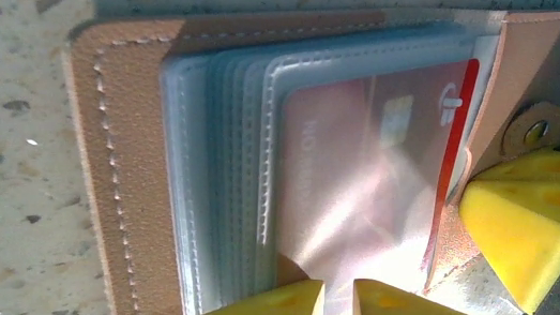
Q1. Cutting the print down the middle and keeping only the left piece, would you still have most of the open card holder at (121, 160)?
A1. Yes

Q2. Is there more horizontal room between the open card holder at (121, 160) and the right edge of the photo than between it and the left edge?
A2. Yes

